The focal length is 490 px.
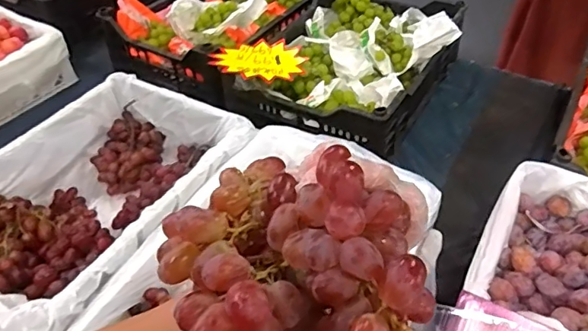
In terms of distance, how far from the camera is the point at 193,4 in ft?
3.69

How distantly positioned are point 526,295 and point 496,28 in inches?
62.94

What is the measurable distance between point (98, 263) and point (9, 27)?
2.526 feet

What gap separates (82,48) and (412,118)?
2.831 ft

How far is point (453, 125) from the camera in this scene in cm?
99.7

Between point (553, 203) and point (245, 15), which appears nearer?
point (553, 203)

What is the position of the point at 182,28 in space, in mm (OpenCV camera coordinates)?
(-244, -304, 1095)

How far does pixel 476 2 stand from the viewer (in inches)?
75.76

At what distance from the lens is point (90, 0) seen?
50.12 inches

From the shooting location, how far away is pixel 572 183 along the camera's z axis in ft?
2.13

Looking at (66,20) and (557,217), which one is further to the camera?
(66,20)

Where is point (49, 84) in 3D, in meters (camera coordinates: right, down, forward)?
(-0.528, -0.178, 1.105)

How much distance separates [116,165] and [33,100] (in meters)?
0.38

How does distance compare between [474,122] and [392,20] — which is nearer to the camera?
[474,122]

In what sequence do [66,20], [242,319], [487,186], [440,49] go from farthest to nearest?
[66,20] → [440,49] → [487,186] → [242,319]

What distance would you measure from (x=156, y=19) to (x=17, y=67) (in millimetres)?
307

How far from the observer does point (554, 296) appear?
0.57 meters

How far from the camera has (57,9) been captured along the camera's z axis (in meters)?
1.25

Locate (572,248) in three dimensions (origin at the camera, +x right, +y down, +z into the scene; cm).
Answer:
(36.5, 10.9, 61.8)

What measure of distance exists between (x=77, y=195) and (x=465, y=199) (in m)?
0.67

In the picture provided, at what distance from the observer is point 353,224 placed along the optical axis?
21.9 centimetres

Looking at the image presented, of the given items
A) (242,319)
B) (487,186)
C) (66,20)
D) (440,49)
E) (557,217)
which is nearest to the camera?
(242,319)

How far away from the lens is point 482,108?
1.02m
